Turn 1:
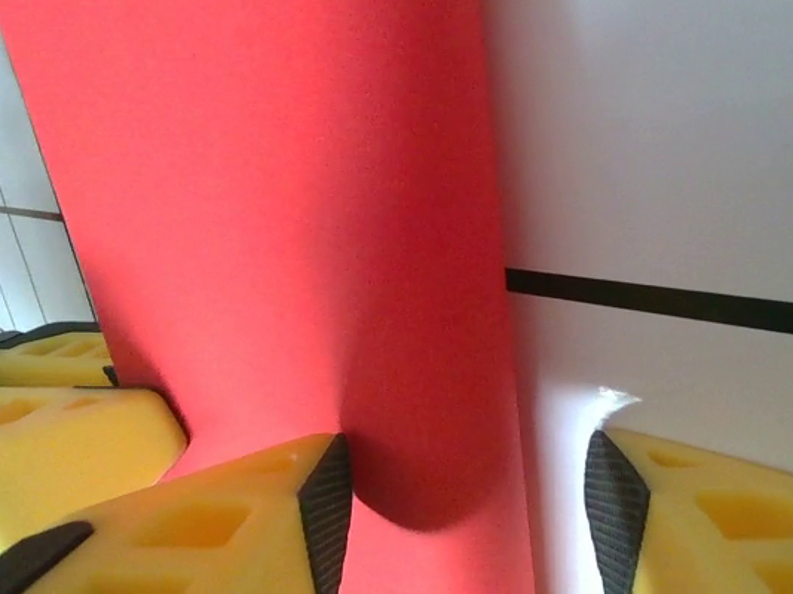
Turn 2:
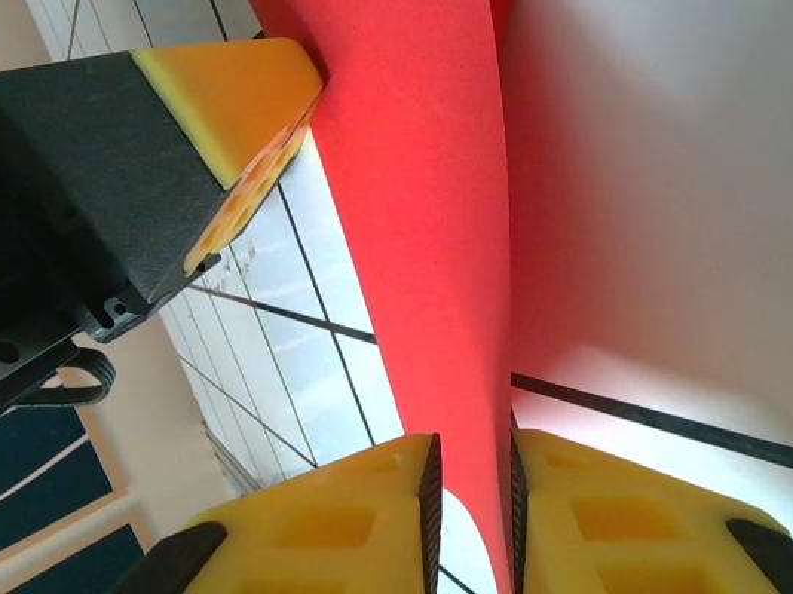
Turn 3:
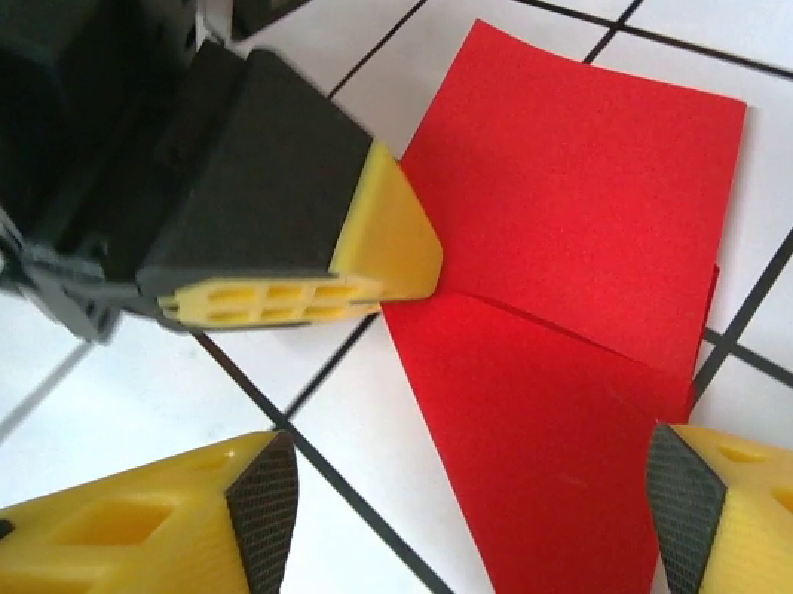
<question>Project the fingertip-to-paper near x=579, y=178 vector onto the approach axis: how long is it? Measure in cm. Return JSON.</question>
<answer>{"estimate_cm": 12.7}</answer>
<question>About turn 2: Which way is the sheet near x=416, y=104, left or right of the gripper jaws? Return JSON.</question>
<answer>{"estimate": "left"}</answer>
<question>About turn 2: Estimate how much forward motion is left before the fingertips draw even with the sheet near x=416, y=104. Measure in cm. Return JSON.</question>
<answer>{"estimate_cm": 5.6}</answer>
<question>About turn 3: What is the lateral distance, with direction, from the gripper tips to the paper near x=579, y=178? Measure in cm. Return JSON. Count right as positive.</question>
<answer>{"right_cm": 4.0}</answer>
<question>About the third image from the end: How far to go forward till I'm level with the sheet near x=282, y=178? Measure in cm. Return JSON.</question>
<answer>{"estimate_cm": 1.6}</answer>
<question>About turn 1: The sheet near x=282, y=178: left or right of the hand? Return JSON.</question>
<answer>{"estimate": "left"}</answer>
